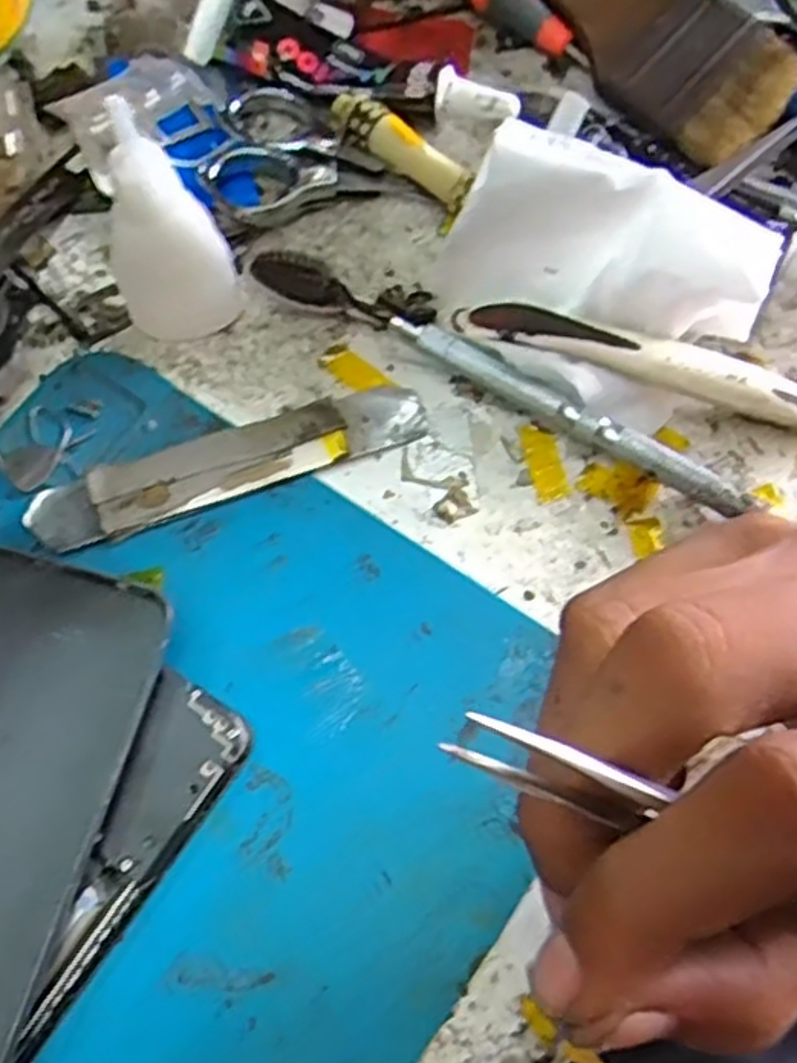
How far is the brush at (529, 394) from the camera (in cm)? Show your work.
Edge pixels: (253, 256), (755, 504)
True size across the line of sight ≈ 16.6 cm
Size in the image = √((755 - 253)² + (504 - 256)²) = 560 px
Focal length ≈ 900 px
Depth = focal length × true size / size in the image = 900 × 16.6 / 560 = 26.7 cm
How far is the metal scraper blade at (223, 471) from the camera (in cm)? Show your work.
Edge pixels: (28, 531), (417, 401)
True size across the line of sight ≈ 12.0 cm
Size in the image = √((417 - 28)² + (531 - 401)²) = 410 px
Depth = focal length × true size / size in the image = 900 × 12.0 / 410 = 26.3 cm
